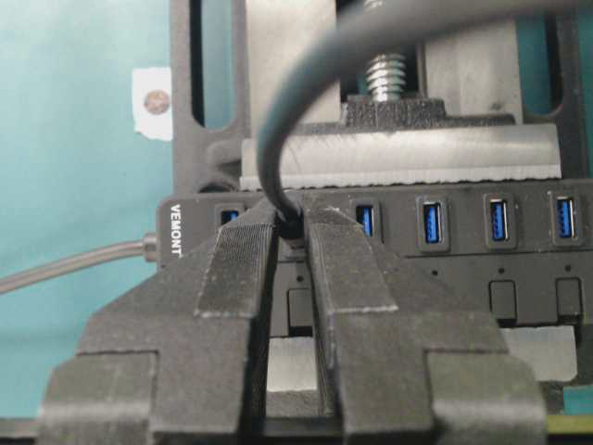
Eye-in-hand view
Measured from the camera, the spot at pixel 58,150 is 24.7 cm away.
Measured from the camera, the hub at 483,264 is 18.6 cm away.
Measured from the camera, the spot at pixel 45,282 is 24.3 cm away.
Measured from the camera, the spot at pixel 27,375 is 24.1 cm away.
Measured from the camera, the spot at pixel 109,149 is 24.7 cm away.
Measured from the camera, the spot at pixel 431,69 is 21.8 cm away.
